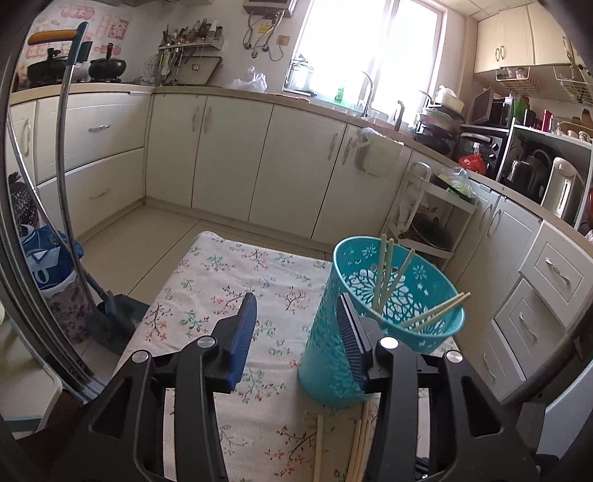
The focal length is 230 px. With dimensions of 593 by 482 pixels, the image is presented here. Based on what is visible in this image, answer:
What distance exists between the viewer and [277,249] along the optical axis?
1.268 meters

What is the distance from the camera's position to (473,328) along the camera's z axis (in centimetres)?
73.6

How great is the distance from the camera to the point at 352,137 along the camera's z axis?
1.024 m

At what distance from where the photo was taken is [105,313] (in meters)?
0.468

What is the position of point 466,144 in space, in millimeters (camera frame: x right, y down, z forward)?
(1223, -695, 1185)

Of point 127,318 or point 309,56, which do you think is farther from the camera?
point 309,56

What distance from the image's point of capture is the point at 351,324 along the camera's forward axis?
88mm

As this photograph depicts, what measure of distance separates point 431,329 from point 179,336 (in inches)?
10.92

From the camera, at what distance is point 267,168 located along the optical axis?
3.741ft

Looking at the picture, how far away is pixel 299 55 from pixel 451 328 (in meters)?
1.822

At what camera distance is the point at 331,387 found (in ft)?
0.606

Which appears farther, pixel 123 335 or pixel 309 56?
pixel 309 56

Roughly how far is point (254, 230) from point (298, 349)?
3.609ft

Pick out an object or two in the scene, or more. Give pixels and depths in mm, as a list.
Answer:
- floral tablecloth (222, 289): 324 mm
- basket (324, 352): 179 mm

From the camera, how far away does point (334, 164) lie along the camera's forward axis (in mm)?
1099

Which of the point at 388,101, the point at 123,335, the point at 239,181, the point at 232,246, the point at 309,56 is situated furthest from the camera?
the point at 388,101

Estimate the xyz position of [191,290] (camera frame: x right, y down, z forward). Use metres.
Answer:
(-0.150, 0.071, 0.302)

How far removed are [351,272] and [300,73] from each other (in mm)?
1710
